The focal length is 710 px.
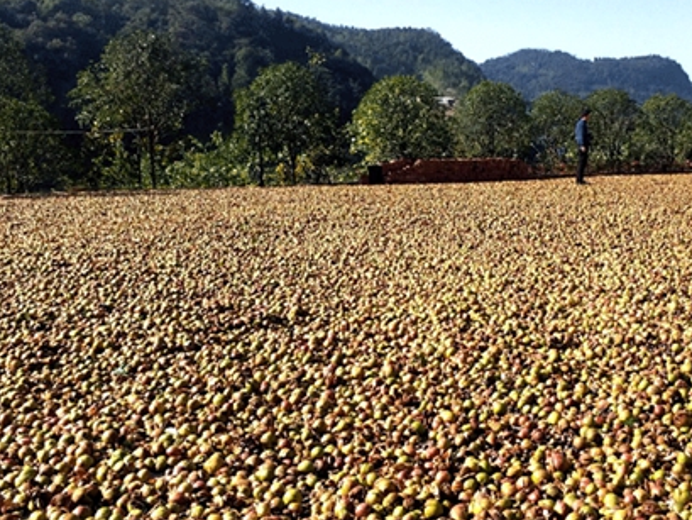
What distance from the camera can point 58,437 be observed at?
4.69 metres

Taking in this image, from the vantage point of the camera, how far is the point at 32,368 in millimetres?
5949

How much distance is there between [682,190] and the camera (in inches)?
625

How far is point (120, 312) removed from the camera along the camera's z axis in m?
7.29

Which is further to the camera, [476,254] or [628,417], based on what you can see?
[476,254]

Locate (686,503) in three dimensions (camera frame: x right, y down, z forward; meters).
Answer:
(1.55, 1.11, 3.12)

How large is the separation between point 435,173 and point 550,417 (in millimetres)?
17148

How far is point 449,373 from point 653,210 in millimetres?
8996

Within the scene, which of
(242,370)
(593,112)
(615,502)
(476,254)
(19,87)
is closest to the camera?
(615,502)

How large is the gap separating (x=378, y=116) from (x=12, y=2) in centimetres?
6816

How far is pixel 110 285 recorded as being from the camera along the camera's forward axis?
8.34m

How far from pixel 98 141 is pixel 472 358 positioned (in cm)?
4337

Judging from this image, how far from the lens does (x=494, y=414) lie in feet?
14.5

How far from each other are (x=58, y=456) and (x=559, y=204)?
11.7 meters

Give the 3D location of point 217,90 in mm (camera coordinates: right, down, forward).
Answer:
(-11605, -15413, 66616)

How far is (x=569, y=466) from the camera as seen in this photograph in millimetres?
3660

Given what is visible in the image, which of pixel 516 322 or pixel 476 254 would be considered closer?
pixel 516 322

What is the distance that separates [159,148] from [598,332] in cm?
4026

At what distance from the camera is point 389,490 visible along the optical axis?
357 centimetres

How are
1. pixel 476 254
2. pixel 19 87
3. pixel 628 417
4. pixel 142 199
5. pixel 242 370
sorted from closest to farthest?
pixel 628 417 → pixel 242 370 → pixel 476 254 → pixel 142 199 → pixel 19 87

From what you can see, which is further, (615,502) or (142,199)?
(142,199)

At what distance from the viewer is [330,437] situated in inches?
170

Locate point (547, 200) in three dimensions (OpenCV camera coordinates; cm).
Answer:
(425, -125, 1475)
